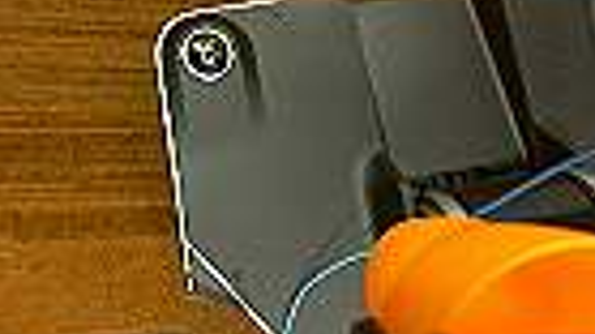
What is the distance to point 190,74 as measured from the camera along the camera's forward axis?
1.341ft

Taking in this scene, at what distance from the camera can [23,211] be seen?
2.133 feet

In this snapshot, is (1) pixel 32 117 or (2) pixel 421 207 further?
(1) pixel 32 117

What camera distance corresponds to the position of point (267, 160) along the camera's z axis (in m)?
0.409

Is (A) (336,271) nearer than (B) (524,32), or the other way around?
(A) (336,271)

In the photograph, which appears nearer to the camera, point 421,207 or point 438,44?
point 421,207

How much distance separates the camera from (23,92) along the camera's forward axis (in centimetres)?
64.7

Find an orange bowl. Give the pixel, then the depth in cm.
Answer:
(520, 280), 14.9 cm

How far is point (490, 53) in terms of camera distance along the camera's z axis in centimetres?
47.9

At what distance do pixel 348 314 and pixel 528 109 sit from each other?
1.064ft

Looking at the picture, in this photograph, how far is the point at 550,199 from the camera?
364 mm

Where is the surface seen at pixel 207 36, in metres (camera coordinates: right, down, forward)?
(-0.094, -0.137, 0.411)

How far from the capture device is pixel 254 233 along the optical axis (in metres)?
0.397

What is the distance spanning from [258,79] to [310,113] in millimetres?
66

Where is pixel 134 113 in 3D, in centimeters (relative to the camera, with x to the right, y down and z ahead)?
(-26.7, -8.8, 64.9)

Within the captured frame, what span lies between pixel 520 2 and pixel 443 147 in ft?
0.703

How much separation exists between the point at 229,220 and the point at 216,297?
7.6 cm

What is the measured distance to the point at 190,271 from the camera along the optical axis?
386 mm
